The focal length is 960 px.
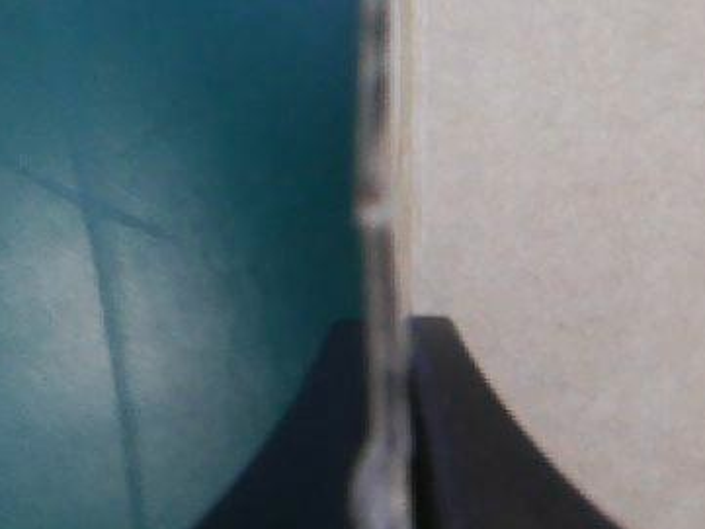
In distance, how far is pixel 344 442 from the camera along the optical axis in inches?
3.55

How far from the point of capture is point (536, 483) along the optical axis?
8.3 centimetres

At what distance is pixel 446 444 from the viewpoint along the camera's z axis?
0.293 ft

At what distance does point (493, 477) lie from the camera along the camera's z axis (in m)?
0.084

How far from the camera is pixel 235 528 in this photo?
0.078 m

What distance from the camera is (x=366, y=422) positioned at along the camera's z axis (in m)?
0.094

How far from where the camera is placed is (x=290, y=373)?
24.4 cm

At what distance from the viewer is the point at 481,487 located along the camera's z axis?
0.269 ft
